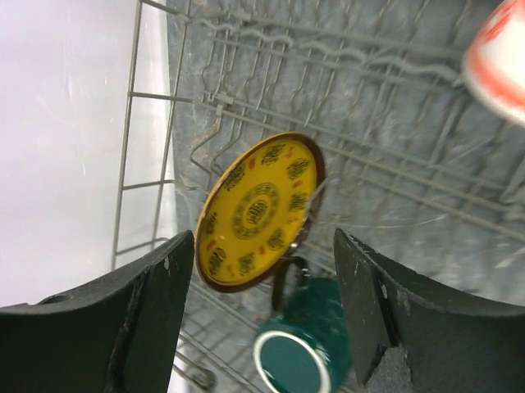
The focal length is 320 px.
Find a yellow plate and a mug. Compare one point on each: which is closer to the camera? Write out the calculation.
Yellow plate: at (259, 209), depth ≈ 28.3 cm
Mug: at (303, 361), depth ≈ 25.5 cm
Compare the depths: 25.5 < 28.3
Answer: mug
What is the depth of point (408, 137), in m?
0.275
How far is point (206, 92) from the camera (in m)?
0.364
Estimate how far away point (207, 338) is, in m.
0.456
